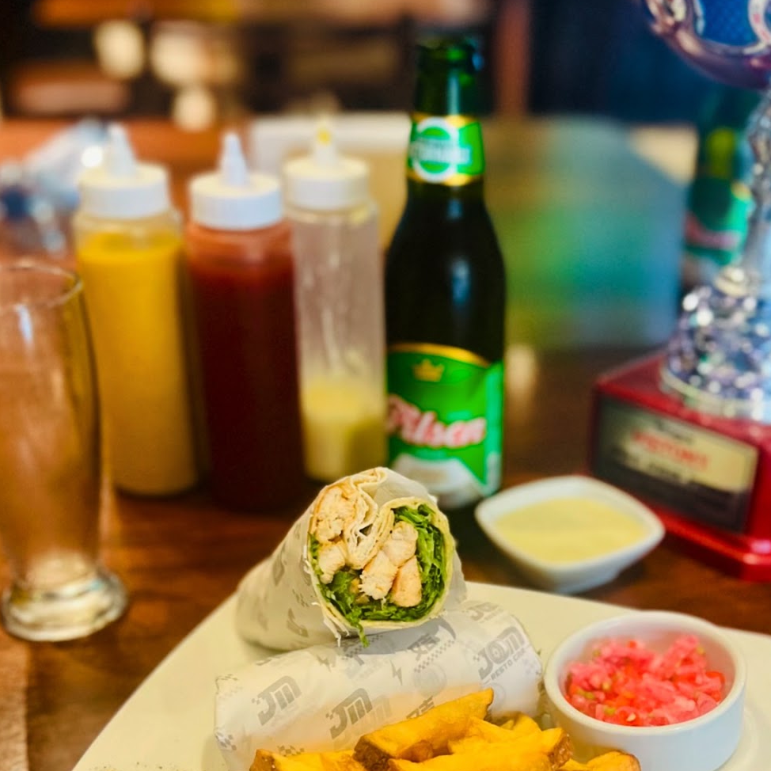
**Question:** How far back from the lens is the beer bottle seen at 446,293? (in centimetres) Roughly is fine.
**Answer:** 82

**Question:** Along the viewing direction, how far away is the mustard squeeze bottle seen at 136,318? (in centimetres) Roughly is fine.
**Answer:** 85

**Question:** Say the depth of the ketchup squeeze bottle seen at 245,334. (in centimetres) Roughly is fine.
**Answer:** 83

